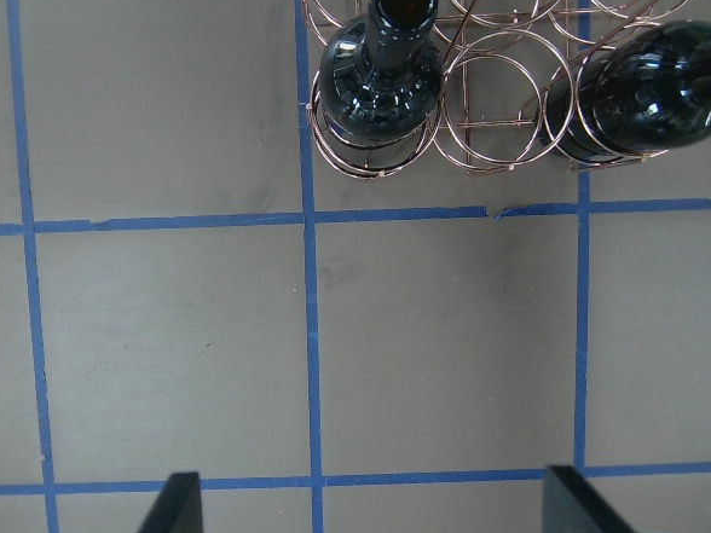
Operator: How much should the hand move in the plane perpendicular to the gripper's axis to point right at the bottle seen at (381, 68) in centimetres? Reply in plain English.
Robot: 1.5 cm right and 15.0 cm up should do it.
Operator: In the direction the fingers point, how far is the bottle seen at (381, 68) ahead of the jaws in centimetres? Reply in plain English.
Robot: About 13.1 cm, forward only.
